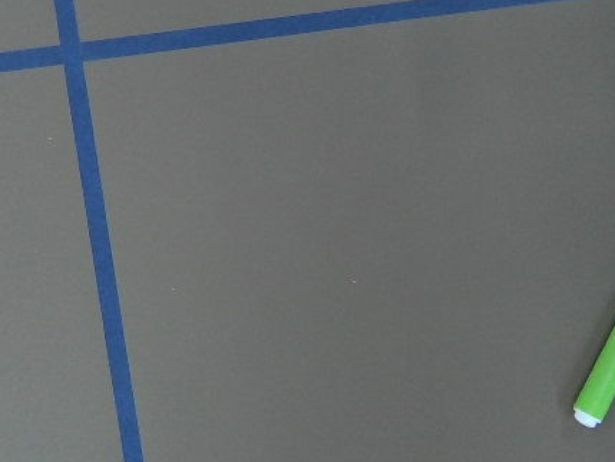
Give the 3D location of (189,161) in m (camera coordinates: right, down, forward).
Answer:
(-0.063, -0.037, 0.351)

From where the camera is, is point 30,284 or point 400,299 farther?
point 400,299

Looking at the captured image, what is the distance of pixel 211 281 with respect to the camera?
0.355m

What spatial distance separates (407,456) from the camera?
37.6cm

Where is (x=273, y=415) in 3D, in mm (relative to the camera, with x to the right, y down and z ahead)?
(-19, 100, 364)

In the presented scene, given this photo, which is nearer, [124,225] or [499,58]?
[124,225]

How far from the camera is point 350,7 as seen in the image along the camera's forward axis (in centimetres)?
35.9

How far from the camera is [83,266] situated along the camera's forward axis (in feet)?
1.133

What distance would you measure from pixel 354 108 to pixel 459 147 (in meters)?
0.062

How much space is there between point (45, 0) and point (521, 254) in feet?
0.954

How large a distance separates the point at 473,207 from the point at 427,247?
0.111 ft

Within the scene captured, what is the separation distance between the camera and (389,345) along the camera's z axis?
37.1 cm

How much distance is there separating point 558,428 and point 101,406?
0.255 m

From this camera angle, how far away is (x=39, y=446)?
0.346 metres

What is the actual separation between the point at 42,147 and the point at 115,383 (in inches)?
5.16

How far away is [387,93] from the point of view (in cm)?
36.5

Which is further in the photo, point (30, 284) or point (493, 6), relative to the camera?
point (493, 6)

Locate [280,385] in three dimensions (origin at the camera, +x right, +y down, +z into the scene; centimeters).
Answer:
(-1.5, 8.4, 36.4)

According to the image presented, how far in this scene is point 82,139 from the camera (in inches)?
13.46

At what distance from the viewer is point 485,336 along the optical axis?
37.9 centimetres

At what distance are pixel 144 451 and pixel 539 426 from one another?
0.724ft
